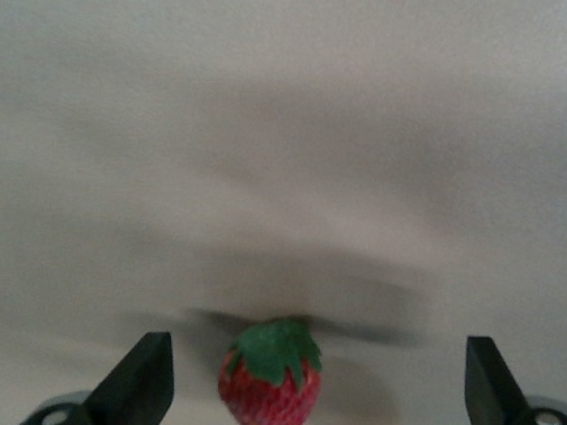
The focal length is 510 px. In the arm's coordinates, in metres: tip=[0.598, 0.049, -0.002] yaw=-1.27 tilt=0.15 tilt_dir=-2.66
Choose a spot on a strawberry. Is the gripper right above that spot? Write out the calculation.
Strawberry: pixel (268, 381)
Spot straight below the gripper: (324, 345)
Offset right in the image: about -0.015 m
Offset up in the image: about 0.003 m
Image right, in the arm's axes = (cos(yaw), sin(yaw)) = (cos(-1.27), sin(-1.27)) = (0.296, -0.955)
Image up, in the arm's axes = (-sin(yaw), cos(yaw)) = (0.955, 0.296)
Move = offset right * image right + offset up * image up = -0.015 * (0.296, -0.955) + 0.003 * (0.955, 0.296) = (-0.002, 0.015) m
Target = tip + move = (0.598, 0.049) + (-0.002, 0.015) = (0.596, 0.064) m
Distance to move = sqrt((-0.002)^2 + 0.015^2) = 0.015 m
Lined up (within 0.02 m)? 0.015 < 0.02, so yes
